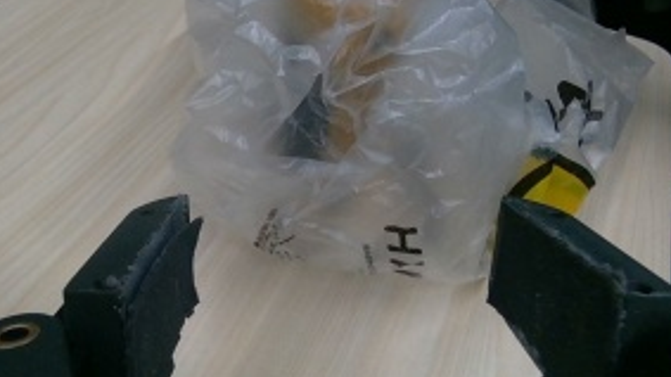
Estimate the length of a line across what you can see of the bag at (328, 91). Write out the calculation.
Physical span ~ 13.8 cm
Endpoints: (201, 85), (525, 102)
Apparent span = sqrt((525 - 201)**2 + (102 - 85)**2) = 324 px
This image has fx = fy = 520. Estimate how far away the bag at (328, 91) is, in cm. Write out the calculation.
Distance = focal length * physical span / apparent span = 520 * 13.8 / 324 = 22.1 cm
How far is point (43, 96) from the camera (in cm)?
33.3
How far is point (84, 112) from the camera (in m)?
0.326
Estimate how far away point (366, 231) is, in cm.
21.9
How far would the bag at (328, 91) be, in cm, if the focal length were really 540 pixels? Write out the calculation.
Distance = focal length * physical span / apparent span = 540 * 13.8 / 324 = 23.0 cm
